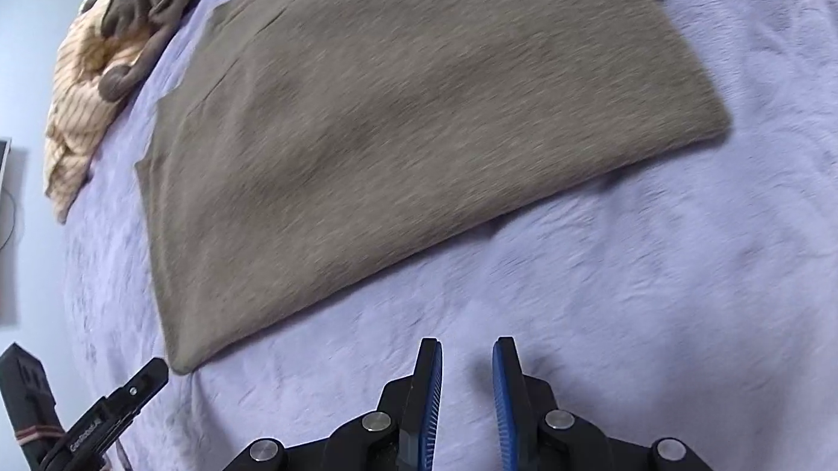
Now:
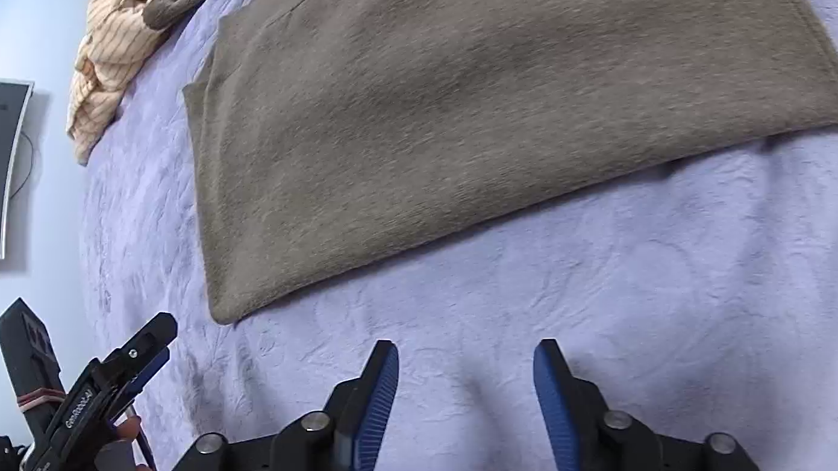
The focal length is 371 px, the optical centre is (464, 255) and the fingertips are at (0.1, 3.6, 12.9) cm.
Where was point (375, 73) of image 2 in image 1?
[256, 165]
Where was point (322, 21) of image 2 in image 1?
[223, 113]
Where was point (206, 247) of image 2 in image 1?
[162, 310]
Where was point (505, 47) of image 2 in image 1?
[347, 131]
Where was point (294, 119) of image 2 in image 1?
[208, 204]
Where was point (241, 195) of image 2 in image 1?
[182, 266]
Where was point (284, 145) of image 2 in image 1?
[204, 225]
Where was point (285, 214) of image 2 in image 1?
[212, 283]
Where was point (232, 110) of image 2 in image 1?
[167, 193]
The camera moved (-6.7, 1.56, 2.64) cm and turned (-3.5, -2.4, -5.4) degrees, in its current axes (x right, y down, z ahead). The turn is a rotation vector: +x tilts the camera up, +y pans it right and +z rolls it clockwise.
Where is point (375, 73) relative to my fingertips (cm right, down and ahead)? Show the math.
Match in image 1: (256, 165)
Lens distortion: too large to triangulate
Depth by eye ≈ 17.6 cm
Right of the camera ≈ -4.7 cm
Down from the camera ≈ -9.7 cm
Offset = (right, down, depth) - fingertips = (-4.7, -9.7, 17.6) - (0.1, 3.6, 12.9) = (-4.8, -13.3, 4.7) cm
Between the fingers? no
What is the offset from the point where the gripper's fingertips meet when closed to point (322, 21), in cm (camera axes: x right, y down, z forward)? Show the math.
Match in image 1: (223, 113)
Lens distortion: too large to triangulate
Depth by eye ≈ 19.0 cm
Right of the camera ≈ -9.1 cm
Down from the camera ≈ -15.0 cm
Offset = (right, down, depth) - fingertips = (-9.1, -15.0, 19.0) - (0.1, 3.6, 12.9) = (-9.2, -18.6, 6.1) cm
Between the fingers? no
